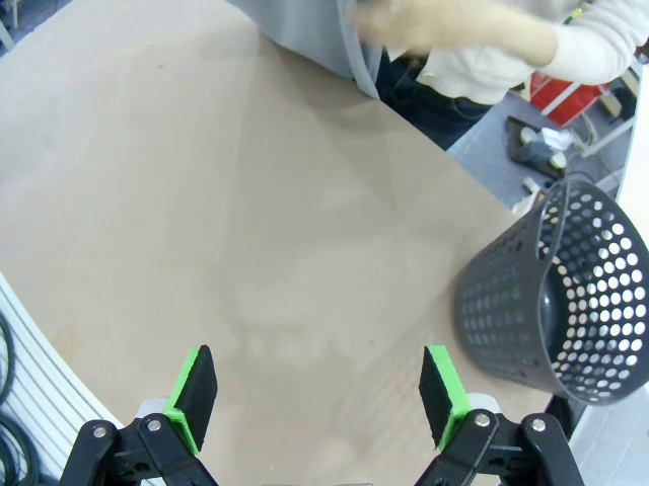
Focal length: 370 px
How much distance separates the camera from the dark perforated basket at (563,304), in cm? The image puts the dark perforated basket at (563,304) at a depth of 48.6 cm.
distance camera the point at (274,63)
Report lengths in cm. The camera sees the point at (274,63) at a depth of 53.2 cm.
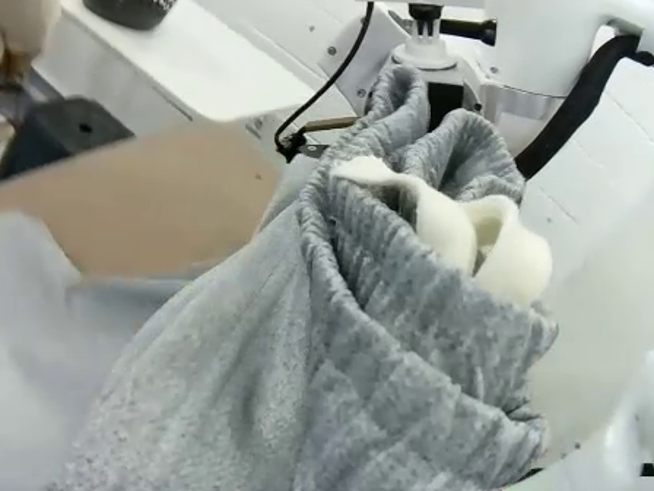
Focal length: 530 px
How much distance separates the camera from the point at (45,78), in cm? The image puts the point at (45,78) at a depth of 182.1 cm.
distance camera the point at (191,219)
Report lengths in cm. The camera sees the point at (191,219) at a depth of 59.9 cm.
